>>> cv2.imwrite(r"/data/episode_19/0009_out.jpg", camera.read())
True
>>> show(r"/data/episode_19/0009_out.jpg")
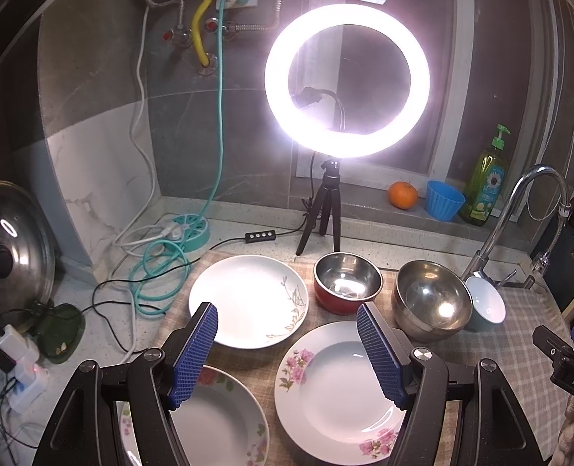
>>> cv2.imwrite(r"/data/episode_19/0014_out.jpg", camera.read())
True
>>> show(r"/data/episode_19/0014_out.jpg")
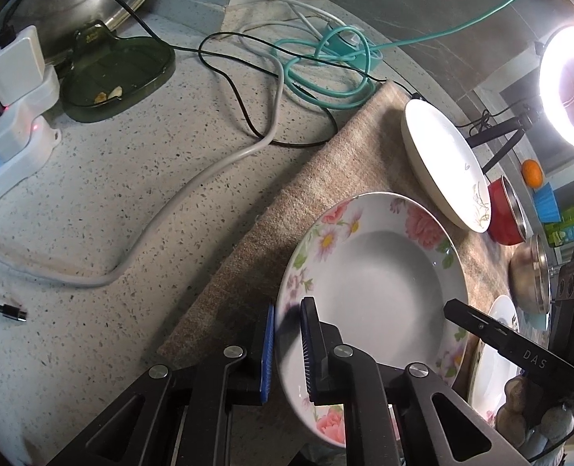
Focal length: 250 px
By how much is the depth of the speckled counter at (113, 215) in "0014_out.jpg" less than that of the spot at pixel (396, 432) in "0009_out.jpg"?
5.1 centimetres
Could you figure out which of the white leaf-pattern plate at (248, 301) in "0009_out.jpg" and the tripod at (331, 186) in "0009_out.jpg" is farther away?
The tripod
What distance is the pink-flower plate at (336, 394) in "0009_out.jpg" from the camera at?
25.9 centimetres
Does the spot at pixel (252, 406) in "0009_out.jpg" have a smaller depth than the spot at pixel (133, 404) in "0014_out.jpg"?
No
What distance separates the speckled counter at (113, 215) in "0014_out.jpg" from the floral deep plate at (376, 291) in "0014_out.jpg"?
20.0 centimetres
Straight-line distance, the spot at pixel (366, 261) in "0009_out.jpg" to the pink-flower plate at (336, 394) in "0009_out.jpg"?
22.2 centimetres
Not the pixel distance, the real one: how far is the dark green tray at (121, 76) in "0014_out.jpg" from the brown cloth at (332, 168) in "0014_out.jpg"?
22.8 centimetres
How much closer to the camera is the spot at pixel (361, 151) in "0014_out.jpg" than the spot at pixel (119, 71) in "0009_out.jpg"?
13.0 centimetres
